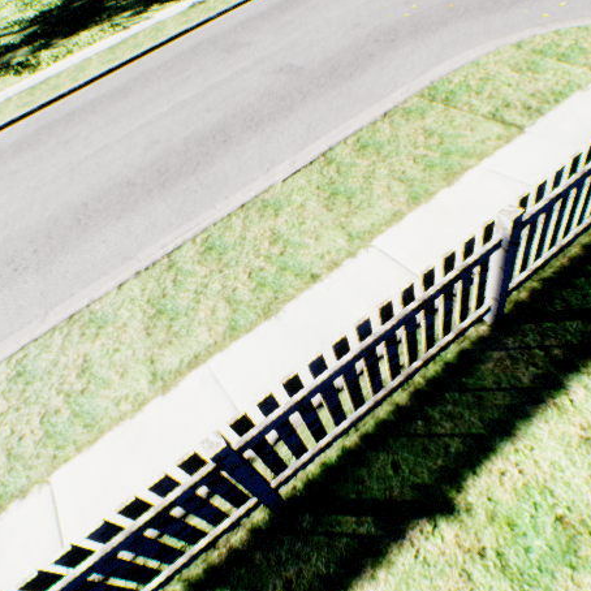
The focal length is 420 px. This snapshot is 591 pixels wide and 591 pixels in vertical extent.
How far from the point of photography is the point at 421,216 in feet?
15.9

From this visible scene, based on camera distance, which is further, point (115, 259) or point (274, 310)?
point (115, 259)

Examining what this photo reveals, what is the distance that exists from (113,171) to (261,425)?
6.82 metres

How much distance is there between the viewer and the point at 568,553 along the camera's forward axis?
2741 millimetres

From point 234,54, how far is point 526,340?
31.6 ft

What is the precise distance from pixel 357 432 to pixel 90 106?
10.7 metres

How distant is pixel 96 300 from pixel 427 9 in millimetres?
8779

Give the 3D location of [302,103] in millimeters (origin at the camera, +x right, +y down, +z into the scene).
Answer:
(124, -3514, 7555)

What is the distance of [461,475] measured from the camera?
3.17 m

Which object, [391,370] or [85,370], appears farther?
[85,370]

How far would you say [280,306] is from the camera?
14.8 feet

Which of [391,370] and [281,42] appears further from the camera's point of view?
[281,42]

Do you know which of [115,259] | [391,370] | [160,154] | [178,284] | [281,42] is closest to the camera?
[391,370]

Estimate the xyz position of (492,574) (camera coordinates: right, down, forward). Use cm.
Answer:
(128, 181, 277)

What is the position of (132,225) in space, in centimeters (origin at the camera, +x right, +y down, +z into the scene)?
(-256, -109, 643)

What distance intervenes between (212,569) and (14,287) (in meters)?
5.18

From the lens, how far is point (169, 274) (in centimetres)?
530

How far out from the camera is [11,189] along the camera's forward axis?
8401 millimetres

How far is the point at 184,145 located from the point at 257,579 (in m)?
6.96

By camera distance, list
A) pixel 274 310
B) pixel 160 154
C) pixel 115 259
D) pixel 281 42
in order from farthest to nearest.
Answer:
pixel 281 42
pixel 160 154
pixel 115 259
pixel 274 310

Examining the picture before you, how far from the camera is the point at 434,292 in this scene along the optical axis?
2922 millimetres

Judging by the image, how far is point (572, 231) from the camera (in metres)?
3.96

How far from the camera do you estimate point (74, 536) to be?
11.5 ft
